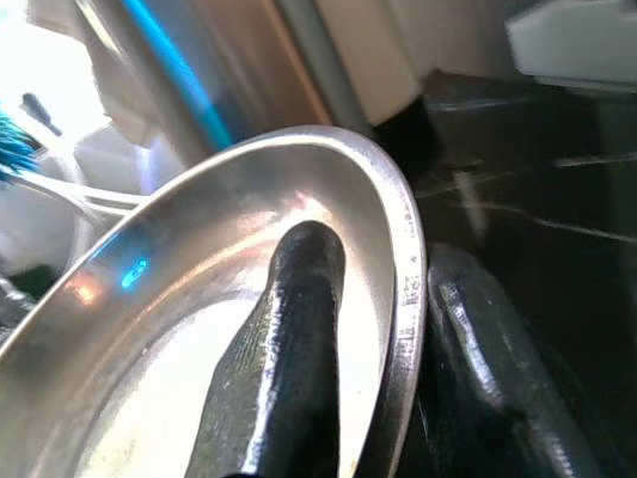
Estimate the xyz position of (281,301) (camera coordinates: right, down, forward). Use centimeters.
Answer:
(-0.5, 0.9, 7.0)

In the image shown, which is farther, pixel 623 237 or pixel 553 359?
pixel 623 237

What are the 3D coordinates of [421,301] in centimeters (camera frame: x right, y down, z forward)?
(1.7, 1.0, 7.7)

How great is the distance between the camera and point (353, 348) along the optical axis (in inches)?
4.74

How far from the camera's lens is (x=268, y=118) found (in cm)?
24.1

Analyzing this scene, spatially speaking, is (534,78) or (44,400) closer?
(44,400)

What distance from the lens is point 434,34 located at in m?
0.512

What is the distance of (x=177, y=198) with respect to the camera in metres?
0.202

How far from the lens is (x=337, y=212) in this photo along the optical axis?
0.486 feet

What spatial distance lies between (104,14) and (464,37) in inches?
16.21

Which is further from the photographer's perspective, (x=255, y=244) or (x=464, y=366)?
(x=255, y=244)

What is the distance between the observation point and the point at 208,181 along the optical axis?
194 mm

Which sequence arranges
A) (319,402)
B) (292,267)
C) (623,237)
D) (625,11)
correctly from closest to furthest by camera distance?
1. (319,402)
2. (292,267)
3. (623,237)
4. (625,11)

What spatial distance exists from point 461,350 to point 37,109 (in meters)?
0.535

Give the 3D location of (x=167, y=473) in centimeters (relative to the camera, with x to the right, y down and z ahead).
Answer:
(-4.7, 7.3, 14.7)

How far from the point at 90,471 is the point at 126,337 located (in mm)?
55

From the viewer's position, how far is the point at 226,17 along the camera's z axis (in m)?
0.218

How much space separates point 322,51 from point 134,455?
19.3 centimetres

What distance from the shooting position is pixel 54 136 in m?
0.470

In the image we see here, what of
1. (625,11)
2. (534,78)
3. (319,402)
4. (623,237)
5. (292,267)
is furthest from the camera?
(534,78)

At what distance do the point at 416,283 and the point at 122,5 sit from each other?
0.212 meters

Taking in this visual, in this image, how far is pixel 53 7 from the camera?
0.298 meters

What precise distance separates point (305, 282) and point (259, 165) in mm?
106
